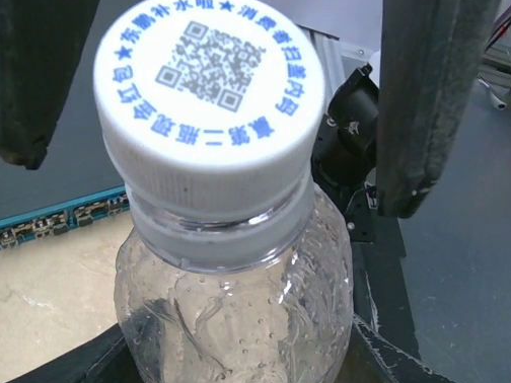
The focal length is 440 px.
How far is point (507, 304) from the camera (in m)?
0.56
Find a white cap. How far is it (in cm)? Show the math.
Position in the image: (210, 82)
Opposite edges: (97, 109), (322, 109)
Span in pixels = 322 - 97 = 225 px
Actual span ~ 2.8 cm
Distance = focal length * actual span / span in pixels = 440 * 2.8 / 225 = 5.5 cm
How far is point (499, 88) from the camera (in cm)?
83.3
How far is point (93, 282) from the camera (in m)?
0.40
